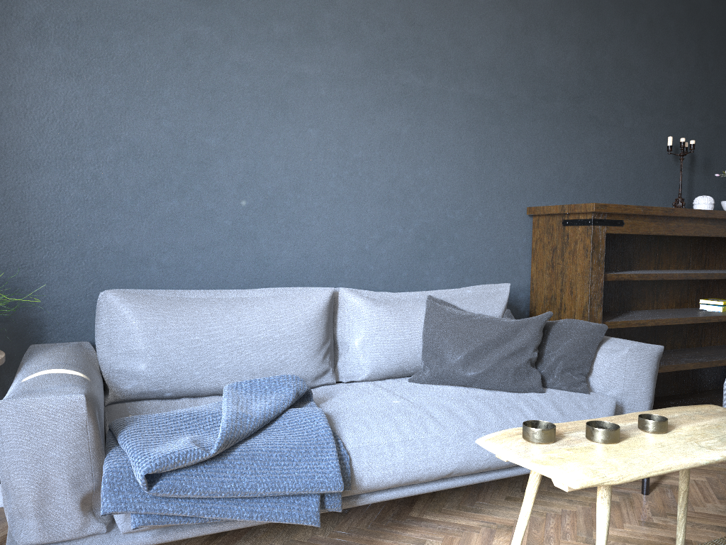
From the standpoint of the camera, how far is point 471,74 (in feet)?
10.0

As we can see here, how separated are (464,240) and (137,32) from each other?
5.57ft

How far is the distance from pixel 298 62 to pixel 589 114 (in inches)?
66.0

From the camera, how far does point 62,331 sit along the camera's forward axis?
2325mm

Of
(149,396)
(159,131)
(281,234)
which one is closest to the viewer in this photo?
(149,396)

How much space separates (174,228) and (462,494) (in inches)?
60.4

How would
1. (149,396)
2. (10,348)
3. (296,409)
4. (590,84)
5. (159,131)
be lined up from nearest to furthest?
(296,409)
(149,396)
(10,348)
(159,131)
(590,84)

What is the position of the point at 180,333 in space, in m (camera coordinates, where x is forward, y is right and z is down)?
(2.13, -0.62, 0.17)

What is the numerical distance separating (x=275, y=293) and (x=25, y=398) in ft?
3.41

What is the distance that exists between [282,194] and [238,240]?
274 millimetres

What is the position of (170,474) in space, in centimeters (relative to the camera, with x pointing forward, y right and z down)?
(158, -48, 48)

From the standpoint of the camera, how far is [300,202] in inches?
107

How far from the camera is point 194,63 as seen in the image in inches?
97.4

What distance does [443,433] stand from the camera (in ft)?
6.60

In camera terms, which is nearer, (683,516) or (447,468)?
(683,516)

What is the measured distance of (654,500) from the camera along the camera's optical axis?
242 cm

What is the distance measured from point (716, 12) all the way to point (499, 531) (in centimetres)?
343

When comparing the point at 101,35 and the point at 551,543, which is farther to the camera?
the point at 101,35

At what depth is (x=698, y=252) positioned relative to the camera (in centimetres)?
381

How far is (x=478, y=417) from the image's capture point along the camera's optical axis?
213cm

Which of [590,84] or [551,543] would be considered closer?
[551,543]

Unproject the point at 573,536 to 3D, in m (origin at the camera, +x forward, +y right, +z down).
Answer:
(2.11, 0.71, 0.85)

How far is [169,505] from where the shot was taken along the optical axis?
60.7 inches
